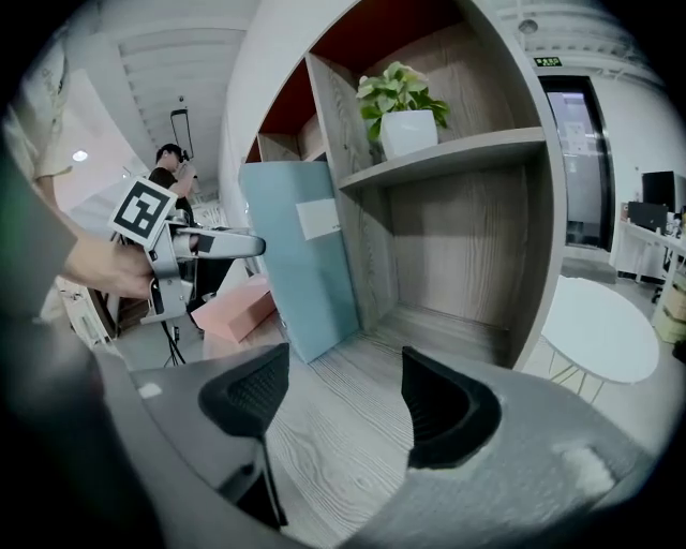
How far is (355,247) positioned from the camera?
0.268 metres

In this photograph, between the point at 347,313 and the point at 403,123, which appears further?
the point at 347,313

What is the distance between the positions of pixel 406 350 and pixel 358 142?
31.8 cm

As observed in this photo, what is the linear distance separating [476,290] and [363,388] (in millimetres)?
253

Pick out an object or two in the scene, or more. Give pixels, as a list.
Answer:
- worktop (323,430)

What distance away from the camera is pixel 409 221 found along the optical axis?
301 mm

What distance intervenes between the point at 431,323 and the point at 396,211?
0.238 meters

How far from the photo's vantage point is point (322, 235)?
24.6 centimetres

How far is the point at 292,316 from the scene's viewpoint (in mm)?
235

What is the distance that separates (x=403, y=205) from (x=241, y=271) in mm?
1369

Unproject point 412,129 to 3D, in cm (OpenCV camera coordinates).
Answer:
(8.5, -17.2, 15.3)

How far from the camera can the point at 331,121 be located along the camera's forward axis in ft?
0.672

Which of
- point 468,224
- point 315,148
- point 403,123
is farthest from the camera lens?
point 315,148

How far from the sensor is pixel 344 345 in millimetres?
286

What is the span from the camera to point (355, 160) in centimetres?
24.6

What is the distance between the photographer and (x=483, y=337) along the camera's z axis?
216mm

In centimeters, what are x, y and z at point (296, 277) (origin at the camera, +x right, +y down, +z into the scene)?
(-6.8, 1.2, 23.2)

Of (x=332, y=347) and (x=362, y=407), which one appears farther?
(x=332, y=347)
